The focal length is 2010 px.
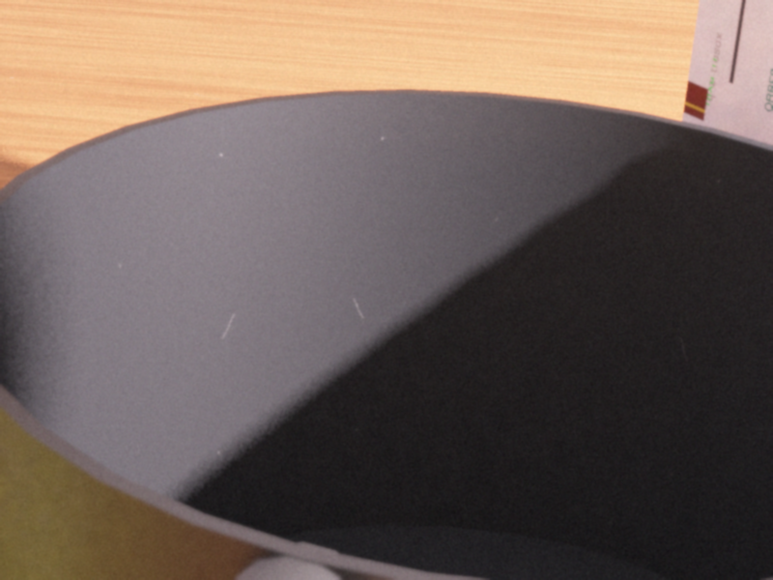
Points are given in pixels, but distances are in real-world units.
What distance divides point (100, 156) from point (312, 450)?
0.342ft

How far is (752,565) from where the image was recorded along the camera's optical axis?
0.463 m

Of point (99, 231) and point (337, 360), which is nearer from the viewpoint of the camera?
point (99, 231)

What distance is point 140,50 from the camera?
0.807m

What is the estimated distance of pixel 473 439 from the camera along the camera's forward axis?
483 millimetres

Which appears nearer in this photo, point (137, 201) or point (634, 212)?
point (137, 201)

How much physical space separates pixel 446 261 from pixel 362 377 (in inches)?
1.37

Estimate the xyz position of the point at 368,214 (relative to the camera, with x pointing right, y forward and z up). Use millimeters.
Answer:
(-4, 456, 17)

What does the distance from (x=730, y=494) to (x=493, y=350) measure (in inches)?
2.52

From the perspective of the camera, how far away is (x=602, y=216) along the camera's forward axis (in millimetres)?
456

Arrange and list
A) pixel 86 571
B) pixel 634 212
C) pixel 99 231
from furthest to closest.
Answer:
pixel 634 212 → pixel 99 231 → pixel 86 571

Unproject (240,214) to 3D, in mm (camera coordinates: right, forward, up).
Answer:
(-32, 443, 17)

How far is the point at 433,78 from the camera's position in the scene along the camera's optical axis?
0.802 meters

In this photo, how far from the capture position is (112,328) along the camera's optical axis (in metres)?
0.427

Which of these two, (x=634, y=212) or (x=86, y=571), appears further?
(x=634, y=212)

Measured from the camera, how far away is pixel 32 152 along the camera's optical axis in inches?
27.64

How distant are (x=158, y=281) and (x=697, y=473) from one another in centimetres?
13.3

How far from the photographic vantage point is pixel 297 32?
84.2 centimetres

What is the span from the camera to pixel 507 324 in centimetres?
47.1

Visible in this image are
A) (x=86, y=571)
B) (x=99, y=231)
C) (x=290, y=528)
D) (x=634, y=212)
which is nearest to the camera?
(x=86, y=571)

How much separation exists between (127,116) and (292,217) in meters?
0.303

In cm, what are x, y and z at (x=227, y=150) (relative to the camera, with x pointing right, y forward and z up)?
(-3.4, 43.4, 3.0)

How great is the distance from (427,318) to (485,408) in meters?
0.028
